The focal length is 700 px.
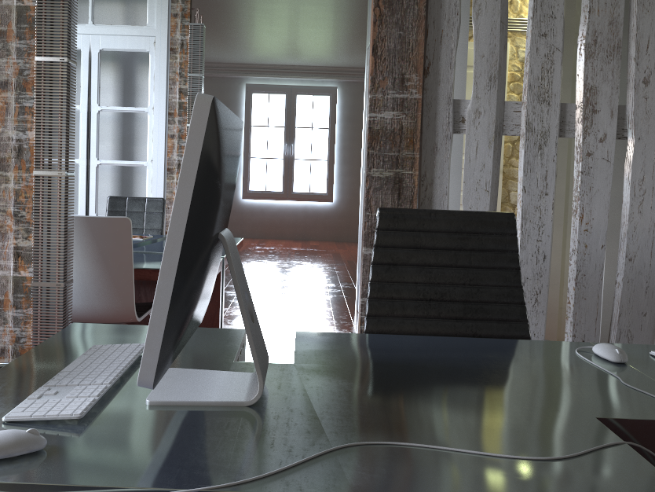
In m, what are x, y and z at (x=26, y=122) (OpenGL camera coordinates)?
(-1.07, 0.44, -2.40)

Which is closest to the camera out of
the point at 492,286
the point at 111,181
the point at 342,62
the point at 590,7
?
the point at 492,286

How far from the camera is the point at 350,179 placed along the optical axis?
12.1 metres

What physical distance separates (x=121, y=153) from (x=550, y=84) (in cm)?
428

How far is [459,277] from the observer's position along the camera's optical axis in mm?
2091

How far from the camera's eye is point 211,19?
840 cm

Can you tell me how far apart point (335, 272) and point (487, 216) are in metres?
6.14

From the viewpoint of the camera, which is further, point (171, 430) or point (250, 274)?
point (250, 274)

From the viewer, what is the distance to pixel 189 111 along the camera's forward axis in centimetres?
551

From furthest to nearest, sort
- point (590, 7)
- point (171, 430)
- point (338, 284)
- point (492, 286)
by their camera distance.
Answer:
point (338, 284)
point (590, 7)
point (492, 286)
point (171, 430)

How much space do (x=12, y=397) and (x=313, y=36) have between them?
872cm

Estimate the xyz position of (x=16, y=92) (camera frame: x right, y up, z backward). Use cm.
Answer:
(-110, 54, -239)

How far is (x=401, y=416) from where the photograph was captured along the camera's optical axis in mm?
1124

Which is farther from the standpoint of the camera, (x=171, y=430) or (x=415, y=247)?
(x=415, y=247)

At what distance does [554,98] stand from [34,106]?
1.80 meters

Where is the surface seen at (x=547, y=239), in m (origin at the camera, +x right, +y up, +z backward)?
(0.77, 0.02, -2.46)

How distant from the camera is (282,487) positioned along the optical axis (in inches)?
33.4

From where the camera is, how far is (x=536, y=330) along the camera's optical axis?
8.16 feet

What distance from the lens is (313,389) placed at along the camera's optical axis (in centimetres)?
124

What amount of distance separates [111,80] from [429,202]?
4.21 meters

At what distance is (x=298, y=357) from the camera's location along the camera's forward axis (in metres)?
1.45

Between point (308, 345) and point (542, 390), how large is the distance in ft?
1.66

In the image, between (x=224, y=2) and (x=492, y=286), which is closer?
(x=492, y=286)
